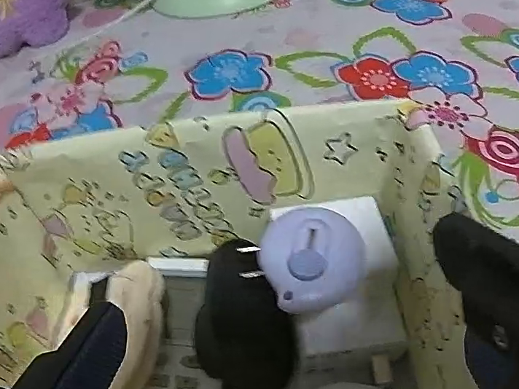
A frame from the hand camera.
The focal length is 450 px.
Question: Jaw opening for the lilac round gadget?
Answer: 3.9 centimetres

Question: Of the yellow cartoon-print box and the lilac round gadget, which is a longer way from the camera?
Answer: the yellow cartoon-print box

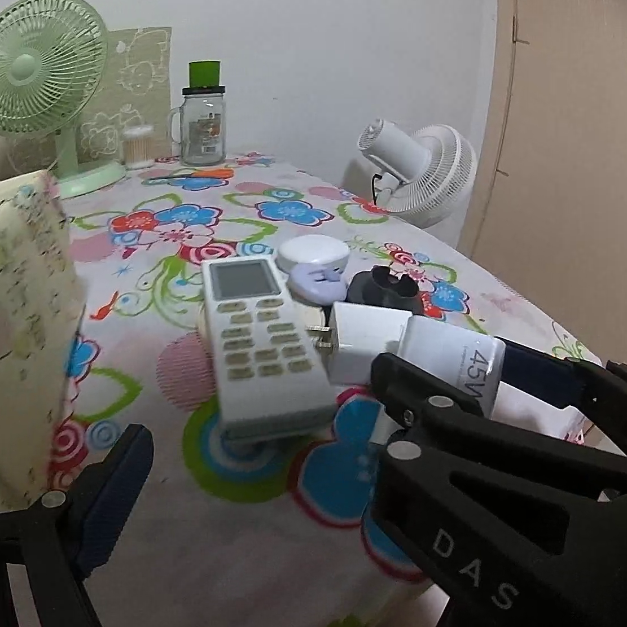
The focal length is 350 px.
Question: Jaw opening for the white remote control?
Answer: 4.3 centimetres

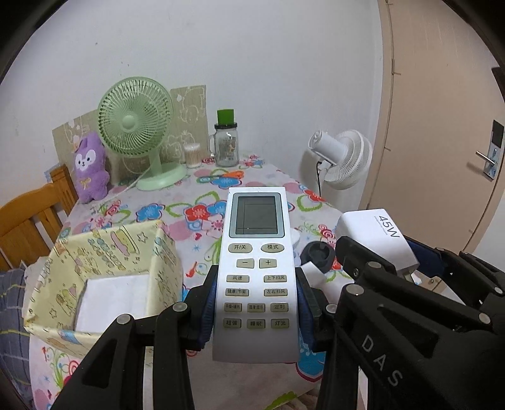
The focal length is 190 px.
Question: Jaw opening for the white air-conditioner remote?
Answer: 4.3 centimetres

